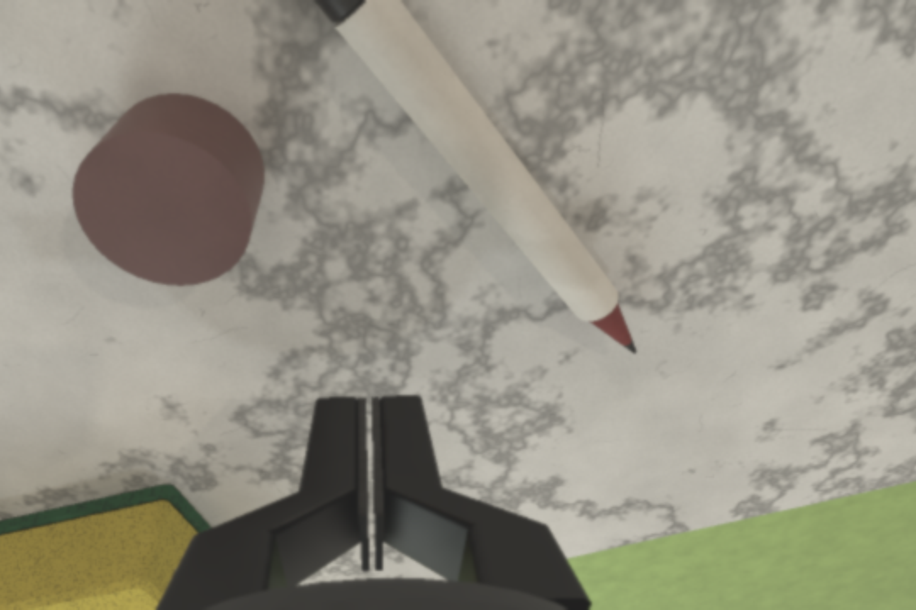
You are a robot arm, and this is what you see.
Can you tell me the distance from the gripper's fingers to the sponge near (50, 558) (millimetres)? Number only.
135
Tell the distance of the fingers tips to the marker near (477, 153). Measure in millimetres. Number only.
64
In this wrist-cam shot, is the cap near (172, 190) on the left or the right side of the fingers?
left
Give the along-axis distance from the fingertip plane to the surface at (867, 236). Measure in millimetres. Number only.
40
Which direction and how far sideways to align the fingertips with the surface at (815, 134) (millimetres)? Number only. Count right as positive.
102
